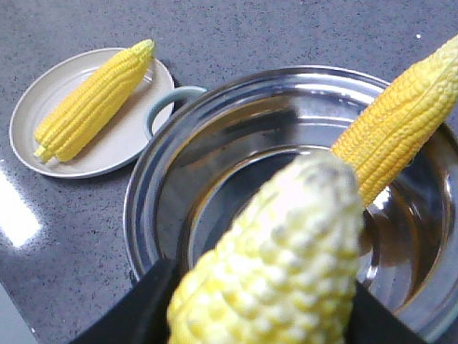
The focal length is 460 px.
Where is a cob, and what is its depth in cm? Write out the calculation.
Position in the image: (87, 108)
Edges: (39, 157), (154, 42)
Size in the image = sqrt((154 - 39)^2 + (157 - 42)^2) = 163 px
Actual size ≈ 19.4 cm
Distance from the camera = focal length * actual size / size in the image = 460 * 19.4 / 163 = 54.7 cm
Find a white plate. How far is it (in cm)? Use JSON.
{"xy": [121, 141], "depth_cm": 54.0}
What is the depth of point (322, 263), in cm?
8.0
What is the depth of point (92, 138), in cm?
55.0
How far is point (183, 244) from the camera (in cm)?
35.4
